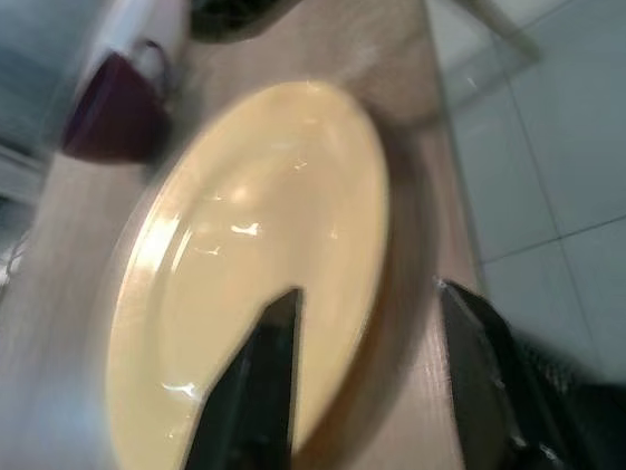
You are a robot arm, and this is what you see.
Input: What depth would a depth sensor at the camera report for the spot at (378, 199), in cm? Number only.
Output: 17.1
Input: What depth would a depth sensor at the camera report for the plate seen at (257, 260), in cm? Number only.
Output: 22.0
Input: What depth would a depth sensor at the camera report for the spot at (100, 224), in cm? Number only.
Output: 39.7
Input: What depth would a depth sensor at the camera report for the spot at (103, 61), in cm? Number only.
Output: 38.6
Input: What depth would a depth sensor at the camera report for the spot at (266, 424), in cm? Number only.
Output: 6.9
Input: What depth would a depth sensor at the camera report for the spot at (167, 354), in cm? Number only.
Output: 23.9
